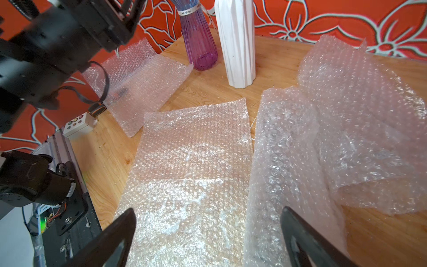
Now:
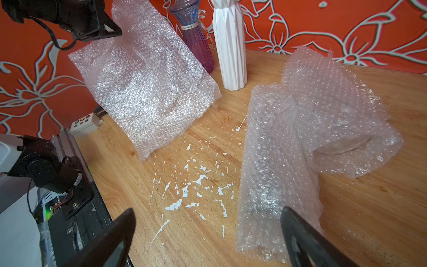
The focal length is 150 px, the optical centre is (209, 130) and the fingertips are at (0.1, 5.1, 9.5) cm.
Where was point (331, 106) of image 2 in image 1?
[369, 128]
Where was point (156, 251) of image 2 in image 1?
out of view
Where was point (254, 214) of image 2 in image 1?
out of view
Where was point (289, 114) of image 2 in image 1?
[309, 132]
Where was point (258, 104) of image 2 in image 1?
[270, 116]
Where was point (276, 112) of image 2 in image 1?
[294, 132]
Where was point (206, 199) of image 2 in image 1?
[206, 223]
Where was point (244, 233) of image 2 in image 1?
out of view
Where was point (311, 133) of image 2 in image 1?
[339, 160]
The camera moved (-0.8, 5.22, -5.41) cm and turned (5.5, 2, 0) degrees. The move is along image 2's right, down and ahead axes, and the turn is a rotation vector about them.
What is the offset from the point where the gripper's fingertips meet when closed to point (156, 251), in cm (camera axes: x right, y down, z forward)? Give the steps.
In image 1: out of view, so can't triangulate
Estimated depth ~ 27.6 cm
Right of the camera ~ -9.7 cm
Down from the camera ~ 20.9 cm
Offset = (right, down, depth) - fingertips = (-9.7, 20.9, 27.6) - (0.1, 5.1, 9.5) = (-9.8, 15.8, 18.1) cm
Would the fingertips close on that exact spot? no
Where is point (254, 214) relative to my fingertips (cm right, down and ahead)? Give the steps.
In image 1: out of view, so can't triangulate
Estimated depth ~ 20.2 cm
Right of the camera ~ 6.1 cm
Down from the camera ~ 10.6 cm
Offset = (right, down, depth) - fingertips = (6.1, 10.6, 20.2) - (0.1, 5.1, 9.5) = (6.0, 5.5, 10.7) cm
Would the fingertips close on that exact spot? no
